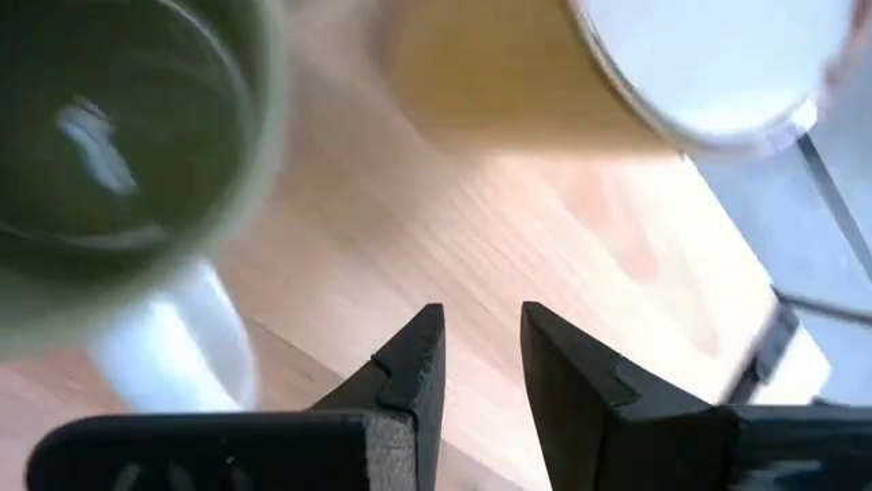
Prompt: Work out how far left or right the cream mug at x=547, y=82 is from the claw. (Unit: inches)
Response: right by 0.4 inches

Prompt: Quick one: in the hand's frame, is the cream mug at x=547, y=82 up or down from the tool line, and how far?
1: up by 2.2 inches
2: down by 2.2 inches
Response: 1

